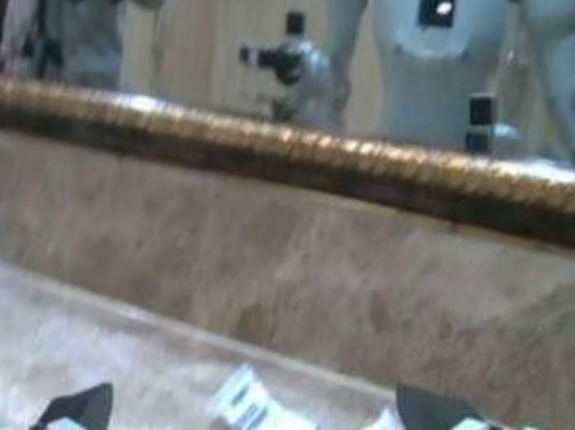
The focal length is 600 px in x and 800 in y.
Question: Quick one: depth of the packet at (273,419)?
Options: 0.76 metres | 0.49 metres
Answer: 0.49 metres

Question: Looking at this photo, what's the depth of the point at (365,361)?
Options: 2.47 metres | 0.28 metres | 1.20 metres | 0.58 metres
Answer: 0.58 metres

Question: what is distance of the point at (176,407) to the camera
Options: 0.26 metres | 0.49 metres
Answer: 0.49 metres

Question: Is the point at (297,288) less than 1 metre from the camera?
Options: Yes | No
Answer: Yes

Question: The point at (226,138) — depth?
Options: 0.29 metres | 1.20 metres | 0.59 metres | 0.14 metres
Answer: 0.59 metres

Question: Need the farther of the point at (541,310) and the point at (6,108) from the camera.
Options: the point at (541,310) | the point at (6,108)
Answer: the point at (6,108)

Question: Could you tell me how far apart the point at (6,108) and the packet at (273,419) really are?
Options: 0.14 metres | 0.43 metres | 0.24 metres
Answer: 0.43 metres

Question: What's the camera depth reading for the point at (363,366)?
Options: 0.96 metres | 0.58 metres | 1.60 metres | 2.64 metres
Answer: 0.58 metres

